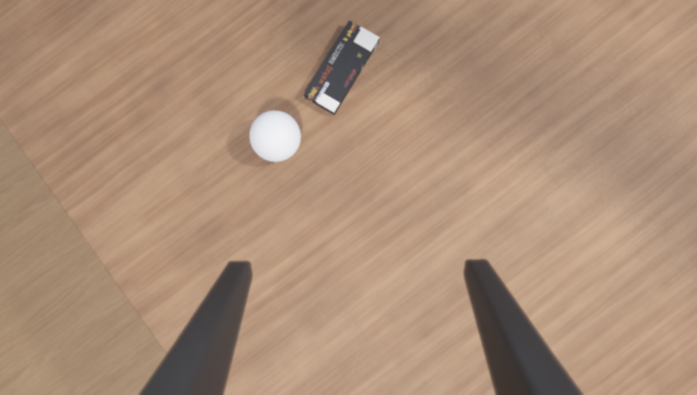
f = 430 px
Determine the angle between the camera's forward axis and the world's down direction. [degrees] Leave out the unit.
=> 4
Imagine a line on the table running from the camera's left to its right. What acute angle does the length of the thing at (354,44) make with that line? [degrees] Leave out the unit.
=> 59
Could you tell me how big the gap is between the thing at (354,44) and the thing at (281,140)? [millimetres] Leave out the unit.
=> 25
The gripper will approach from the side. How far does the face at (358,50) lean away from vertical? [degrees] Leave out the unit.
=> 90
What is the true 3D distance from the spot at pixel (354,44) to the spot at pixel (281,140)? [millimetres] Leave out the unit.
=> 112
